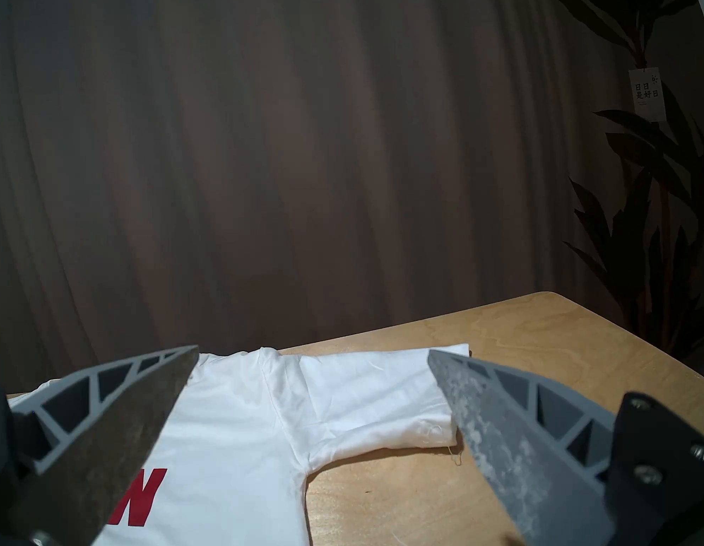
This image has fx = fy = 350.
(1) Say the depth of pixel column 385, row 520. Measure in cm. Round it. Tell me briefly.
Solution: Approximately 20 cm.
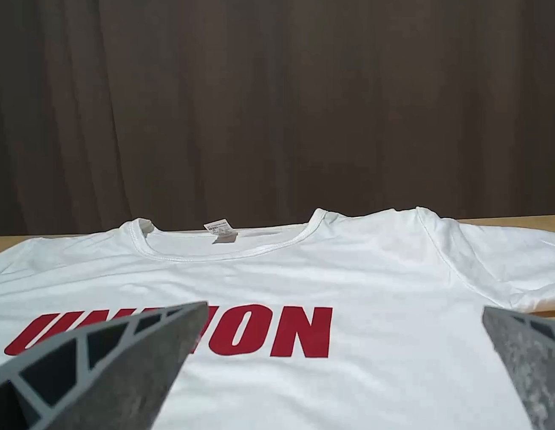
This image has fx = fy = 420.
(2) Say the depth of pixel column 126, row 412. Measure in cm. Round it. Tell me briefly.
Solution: Approximately 8 cm.
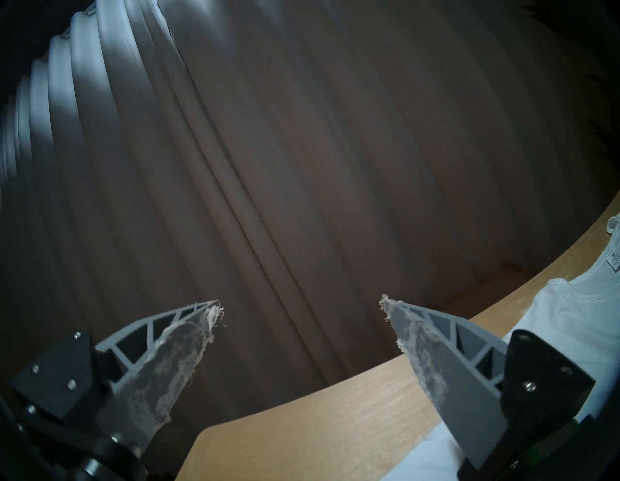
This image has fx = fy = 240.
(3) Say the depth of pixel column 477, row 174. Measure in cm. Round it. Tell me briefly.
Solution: Approximately 83 cm.
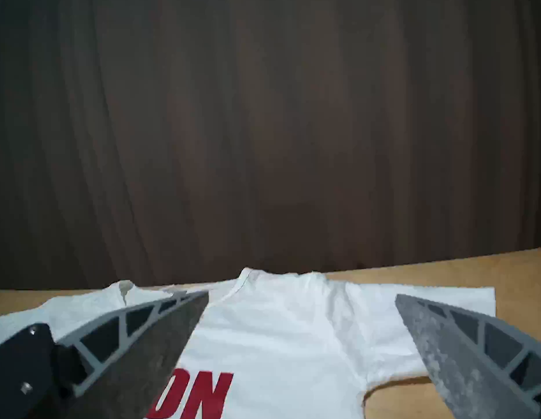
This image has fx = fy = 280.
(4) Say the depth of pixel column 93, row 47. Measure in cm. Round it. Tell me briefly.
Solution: Approximately 93 cm.
